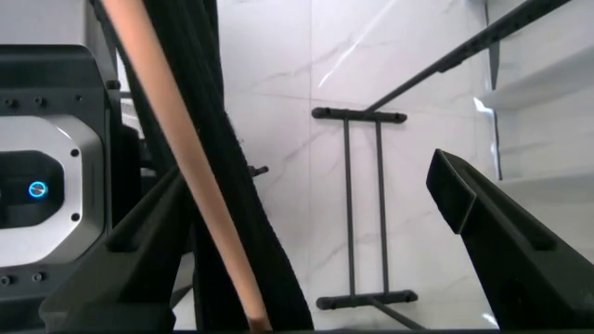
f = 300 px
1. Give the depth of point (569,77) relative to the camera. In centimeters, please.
Maybe 106.7cm.
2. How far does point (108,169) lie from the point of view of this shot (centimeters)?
30.3cm, roughly.
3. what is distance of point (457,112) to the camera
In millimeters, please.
1350mm from the camera.
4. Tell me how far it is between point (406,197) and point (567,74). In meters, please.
Straight line: 0.714m.
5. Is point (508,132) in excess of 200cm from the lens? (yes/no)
No
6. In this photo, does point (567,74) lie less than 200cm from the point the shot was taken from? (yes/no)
Yes
